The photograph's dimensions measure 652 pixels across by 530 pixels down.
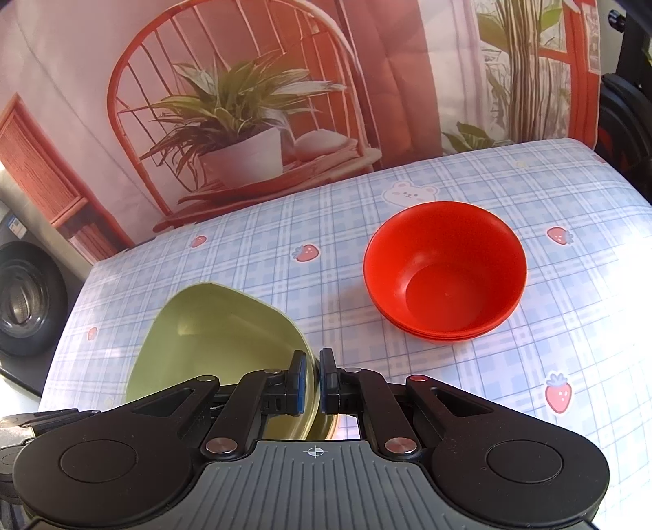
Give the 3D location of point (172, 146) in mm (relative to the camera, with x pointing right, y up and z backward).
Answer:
(-233, 231, -437)

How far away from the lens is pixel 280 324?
0.167m

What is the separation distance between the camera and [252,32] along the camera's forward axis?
0.996ft

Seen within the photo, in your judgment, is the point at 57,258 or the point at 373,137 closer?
the point at 373,137

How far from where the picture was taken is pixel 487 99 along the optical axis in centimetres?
37.9

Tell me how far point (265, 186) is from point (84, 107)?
1.223 feet

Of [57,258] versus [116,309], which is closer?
[116,309]

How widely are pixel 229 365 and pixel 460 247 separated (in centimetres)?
19.8

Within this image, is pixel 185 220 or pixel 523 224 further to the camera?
pixel 185 220

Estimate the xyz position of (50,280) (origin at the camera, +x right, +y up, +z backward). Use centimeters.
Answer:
(-115.6, 1.6, -98.2)

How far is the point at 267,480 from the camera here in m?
0.047

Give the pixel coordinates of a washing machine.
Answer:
[28, 293]

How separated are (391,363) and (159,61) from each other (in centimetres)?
48.9

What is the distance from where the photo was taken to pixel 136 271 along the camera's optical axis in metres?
0.436

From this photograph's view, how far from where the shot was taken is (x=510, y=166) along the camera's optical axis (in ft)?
1.015

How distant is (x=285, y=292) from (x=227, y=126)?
30.0 centimetres

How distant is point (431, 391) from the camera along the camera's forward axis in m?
0.079

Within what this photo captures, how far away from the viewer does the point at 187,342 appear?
7.44 inches
